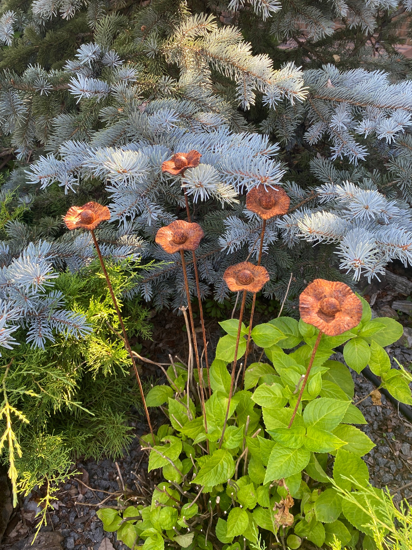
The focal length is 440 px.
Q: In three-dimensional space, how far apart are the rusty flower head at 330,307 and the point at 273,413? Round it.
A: ~25 cm
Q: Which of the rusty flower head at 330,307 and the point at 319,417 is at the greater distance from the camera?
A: The point at 319,417 is farther.
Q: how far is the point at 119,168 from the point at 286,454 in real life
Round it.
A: roughly 49 cm
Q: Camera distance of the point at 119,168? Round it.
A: That's 67 cm.
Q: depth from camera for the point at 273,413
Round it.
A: 65 cm, roughly.
